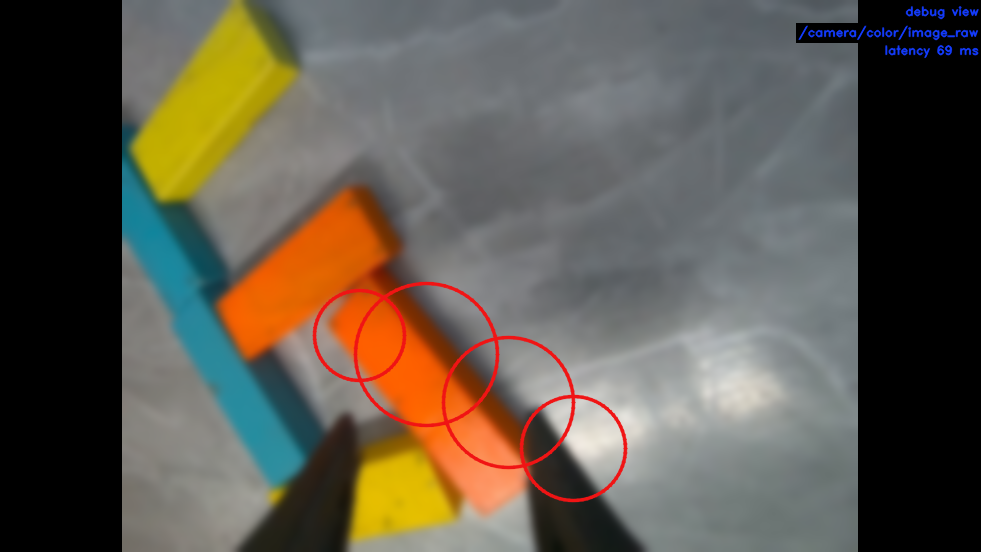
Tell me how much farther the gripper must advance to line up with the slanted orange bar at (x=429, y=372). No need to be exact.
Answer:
32 millimetres.
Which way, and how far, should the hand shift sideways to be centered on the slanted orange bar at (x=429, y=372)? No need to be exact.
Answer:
Left 6 millimetres.
